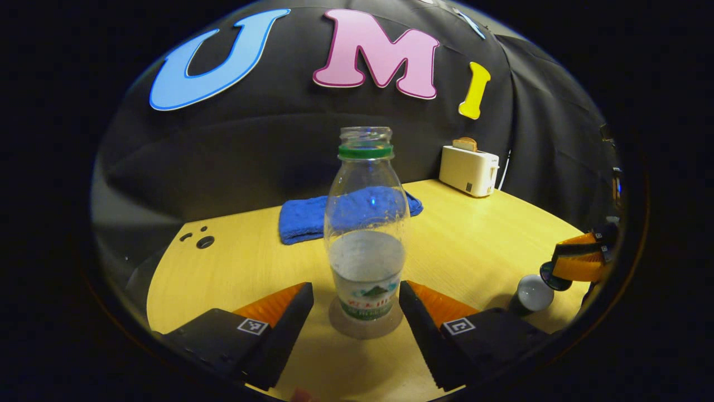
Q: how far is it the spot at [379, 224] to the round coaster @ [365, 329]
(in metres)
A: roughly 0.147 metres
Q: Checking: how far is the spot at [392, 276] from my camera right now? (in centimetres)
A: Maybe 12.0 centimetres.
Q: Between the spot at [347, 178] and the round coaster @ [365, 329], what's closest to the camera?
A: It's the spot at [347, 178].
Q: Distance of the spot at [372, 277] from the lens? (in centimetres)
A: Estimated at 11.4 centimetres.
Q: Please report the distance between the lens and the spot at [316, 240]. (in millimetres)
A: 316 millimetres, roughly.
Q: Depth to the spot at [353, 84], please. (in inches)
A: 13.3 inches, roughly.
